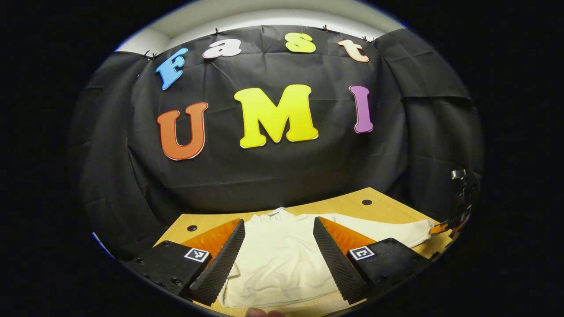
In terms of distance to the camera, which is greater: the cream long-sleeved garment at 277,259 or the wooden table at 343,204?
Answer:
wooden table
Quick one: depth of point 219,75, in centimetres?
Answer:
51.4
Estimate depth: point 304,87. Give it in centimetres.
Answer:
55.5
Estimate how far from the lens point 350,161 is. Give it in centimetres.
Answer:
65.6
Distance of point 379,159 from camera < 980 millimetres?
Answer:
Yes
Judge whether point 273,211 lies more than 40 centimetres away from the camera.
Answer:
Yes
